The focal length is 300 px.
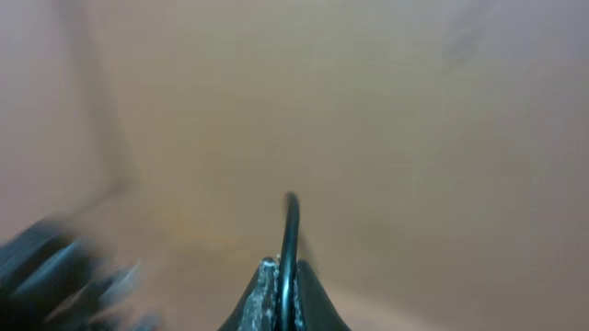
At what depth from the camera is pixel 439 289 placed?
574 mm

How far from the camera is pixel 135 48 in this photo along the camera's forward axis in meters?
0.68

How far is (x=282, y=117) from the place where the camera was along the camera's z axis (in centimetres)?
56.9

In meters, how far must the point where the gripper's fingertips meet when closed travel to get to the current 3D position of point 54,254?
0.27

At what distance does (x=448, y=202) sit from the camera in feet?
1.59

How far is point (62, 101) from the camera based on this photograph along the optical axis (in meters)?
0.80

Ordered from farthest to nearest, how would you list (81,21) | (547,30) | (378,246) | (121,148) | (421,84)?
1. (121,148)
2. (81,21)
3. (378,246)
4. (421,84)
5. (547,30)

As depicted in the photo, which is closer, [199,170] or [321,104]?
[321,104]

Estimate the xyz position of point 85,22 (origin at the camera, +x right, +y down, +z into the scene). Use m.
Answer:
(-0.503, -0.344, 0.719)

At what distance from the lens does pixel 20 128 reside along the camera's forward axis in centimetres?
74.5

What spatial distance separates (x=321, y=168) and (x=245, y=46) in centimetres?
26.6

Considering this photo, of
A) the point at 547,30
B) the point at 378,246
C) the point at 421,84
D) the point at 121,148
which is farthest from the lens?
the point at 121,148

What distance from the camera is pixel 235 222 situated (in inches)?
31.13

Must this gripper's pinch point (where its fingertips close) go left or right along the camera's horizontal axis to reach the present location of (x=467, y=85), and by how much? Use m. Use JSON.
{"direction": "right", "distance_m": 0.238}

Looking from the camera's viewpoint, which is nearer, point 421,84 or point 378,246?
point 421,84

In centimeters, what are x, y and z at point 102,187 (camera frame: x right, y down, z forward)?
(-62.3, 7.7, 97.6)

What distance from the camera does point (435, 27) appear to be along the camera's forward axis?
38.8cm

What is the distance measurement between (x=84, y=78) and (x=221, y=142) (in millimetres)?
478

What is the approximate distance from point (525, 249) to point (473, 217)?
0.289ft

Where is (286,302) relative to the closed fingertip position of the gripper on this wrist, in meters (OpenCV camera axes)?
(-0.001, -0.001, -0.023)

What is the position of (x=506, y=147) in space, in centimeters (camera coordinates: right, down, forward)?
(29.8, -2.3, 41.0)

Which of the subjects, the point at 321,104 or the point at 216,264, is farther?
the point at 216,264

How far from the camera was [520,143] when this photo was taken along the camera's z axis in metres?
0.40

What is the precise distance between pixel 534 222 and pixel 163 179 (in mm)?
846

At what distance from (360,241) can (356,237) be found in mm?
10

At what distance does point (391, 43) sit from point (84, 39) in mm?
758

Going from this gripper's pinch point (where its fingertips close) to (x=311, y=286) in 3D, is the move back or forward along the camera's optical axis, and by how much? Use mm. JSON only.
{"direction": "back", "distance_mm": 22}
